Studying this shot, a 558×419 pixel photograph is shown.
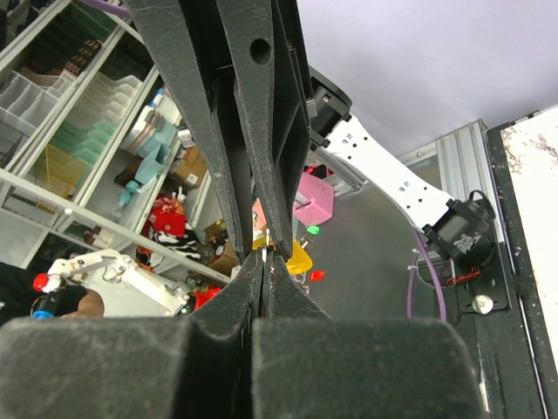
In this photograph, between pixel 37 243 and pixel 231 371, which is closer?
pixel 231 371

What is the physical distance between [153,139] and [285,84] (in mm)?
2194

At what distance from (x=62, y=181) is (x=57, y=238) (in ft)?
1.68

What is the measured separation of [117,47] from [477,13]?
243.0cm

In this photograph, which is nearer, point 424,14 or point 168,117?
point 424,14

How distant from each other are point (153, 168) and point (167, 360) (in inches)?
88.09

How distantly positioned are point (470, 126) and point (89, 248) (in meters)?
2.07

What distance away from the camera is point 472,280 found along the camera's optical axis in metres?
0.55

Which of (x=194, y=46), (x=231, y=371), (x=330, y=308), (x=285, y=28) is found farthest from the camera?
(x=330, y=308)

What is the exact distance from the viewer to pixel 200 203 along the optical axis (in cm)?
225.8

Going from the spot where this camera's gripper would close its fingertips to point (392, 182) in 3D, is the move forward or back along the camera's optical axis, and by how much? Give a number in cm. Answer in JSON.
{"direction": "forward", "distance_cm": 34.0}

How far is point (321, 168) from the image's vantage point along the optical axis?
104.6cm

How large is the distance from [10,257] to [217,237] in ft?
3.88

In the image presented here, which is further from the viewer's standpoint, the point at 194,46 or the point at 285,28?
the point at 285,28

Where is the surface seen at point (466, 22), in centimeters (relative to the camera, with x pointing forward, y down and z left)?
(54.2, -30.3, -29.6)

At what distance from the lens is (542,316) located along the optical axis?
1.534ft

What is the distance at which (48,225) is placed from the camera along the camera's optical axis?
6.478ft

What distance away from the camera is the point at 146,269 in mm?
2216

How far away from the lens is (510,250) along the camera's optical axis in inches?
21.30

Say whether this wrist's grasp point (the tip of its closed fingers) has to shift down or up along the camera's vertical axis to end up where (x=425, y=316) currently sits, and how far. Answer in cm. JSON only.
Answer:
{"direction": "down", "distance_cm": 16.0}

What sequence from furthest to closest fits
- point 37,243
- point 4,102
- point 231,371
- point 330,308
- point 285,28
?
1. point 37,243
2. point 4,102
3. point 330,308
4. point 285,28
5. point 231,371

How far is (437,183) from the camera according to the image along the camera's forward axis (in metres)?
0.70

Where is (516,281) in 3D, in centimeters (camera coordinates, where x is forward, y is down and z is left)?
(51.2, 10.6, -35.6)

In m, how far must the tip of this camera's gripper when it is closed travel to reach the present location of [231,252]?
2.07

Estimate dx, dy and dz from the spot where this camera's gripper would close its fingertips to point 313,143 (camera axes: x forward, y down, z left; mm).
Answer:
(350, -118, -53)

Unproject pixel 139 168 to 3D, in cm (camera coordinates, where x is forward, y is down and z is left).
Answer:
(217.7, -27.1, 90.3)

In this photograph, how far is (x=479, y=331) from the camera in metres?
0.51
